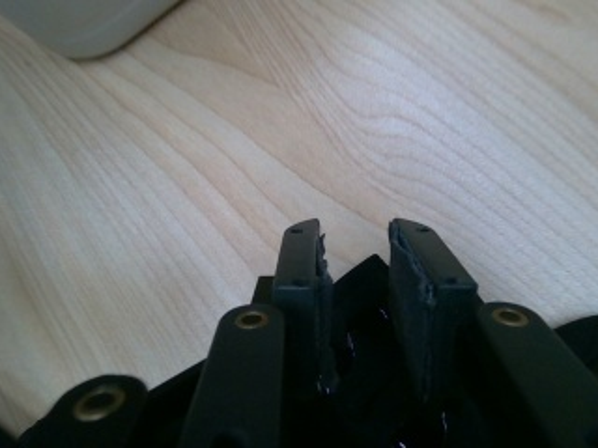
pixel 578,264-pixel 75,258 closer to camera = pixel 578,264
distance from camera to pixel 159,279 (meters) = 0.15
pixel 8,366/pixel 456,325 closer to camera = pixel 456,325
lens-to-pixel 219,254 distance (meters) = 0.15
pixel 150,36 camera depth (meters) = 0.17
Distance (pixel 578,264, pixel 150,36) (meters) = 0.18
